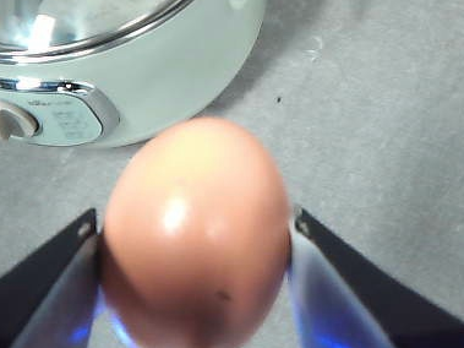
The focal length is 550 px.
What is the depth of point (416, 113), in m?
0.396
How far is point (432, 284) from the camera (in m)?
0.344
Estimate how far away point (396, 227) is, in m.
0.362
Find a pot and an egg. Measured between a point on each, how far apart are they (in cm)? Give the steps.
Pot: pixel (85, 12), depth ~ 44.5 cm
Egg: pixel (194, 239), depth ~ 10.5 cm
Difference in the image plane ~ 13.8 cm
Depth difference = 44.5 - 10.5 = 34.0 cm
Total distance = sqrt(difference in the image plane**2 + depth difference**2) = sqrt(13.8**2 + 34.0**2) = 36.7 cm
